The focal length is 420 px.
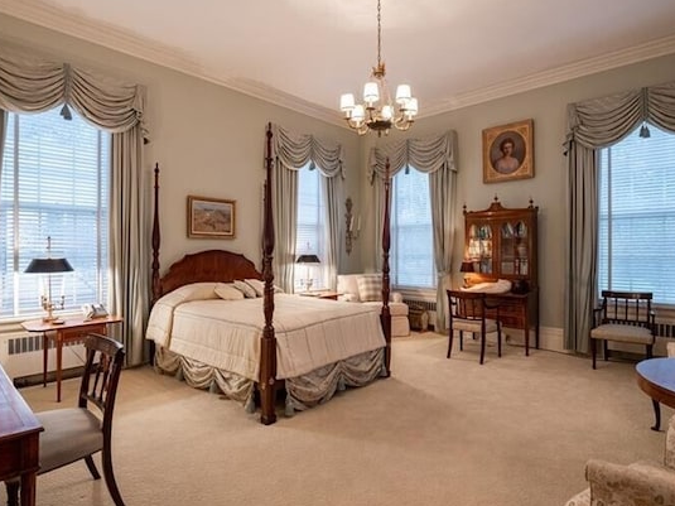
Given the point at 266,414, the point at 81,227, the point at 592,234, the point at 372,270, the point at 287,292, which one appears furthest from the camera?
the point at 372,270

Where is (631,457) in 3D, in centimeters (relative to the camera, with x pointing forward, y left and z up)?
(273, -186, -129)

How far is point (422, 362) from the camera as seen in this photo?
4.97m

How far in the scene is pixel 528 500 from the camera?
229 centimetres

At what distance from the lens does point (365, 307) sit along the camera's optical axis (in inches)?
167

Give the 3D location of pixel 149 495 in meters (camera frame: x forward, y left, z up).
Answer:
(2.27, 1.02, -1.31)

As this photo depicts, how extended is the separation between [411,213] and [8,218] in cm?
534

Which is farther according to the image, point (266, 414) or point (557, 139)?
point (557, 139)

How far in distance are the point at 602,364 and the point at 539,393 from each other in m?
1.48

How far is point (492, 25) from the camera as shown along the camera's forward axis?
13.8 ft

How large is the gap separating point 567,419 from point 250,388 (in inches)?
99.0

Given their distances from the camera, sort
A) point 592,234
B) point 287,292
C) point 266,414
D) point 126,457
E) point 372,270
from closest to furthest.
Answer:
point 126,457 < point 266,414 < point 592,234 < point 287,292 < point 372,270

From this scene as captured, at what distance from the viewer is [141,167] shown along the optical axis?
4.62 meters

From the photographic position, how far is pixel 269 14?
3.96 metres

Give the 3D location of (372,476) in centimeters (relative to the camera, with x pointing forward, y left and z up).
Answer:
(250, -20, -131)

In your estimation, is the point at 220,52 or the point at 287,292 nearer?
the point at 220,52

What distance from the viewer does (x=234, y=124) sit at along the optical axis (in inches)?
219

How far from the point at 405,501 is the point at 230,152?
4.58 m

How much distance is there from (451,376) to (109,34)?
5.03 meters

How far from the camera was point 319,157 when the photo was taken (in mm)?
6578

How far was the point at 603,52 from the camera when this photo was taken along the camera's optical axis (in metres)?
4.91

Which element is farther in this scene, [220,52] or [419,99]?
[419,99]

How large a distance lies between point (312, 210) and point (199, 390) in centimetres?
355
